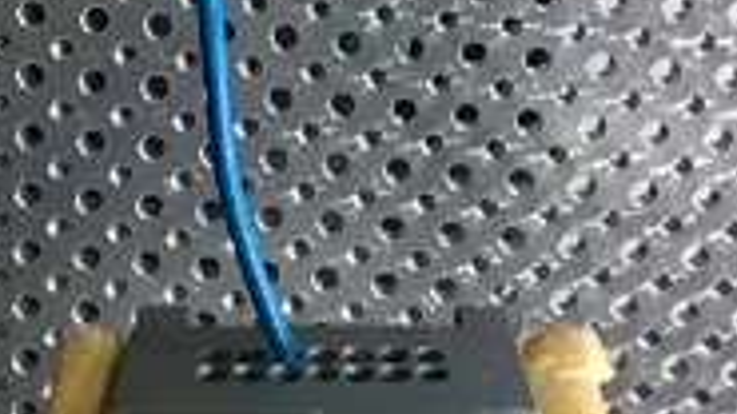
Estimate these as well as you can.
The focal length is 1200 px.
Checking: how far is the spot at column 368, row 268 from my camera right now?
Measured from the camera, the spot at column 368, row 268 is 0.398 m away.
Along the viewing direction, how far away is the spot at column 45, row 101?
The picture puts the spot at column 45, row 101 at a depth of 0.380 m.
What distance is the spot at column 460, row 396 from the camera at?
The distance between the lens and the spot at column 460, row 396 is 0.113 m.
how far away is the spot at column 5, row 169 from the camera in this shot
Measured from the camera, the spot at column 5, row 169 is 0.389 m away.
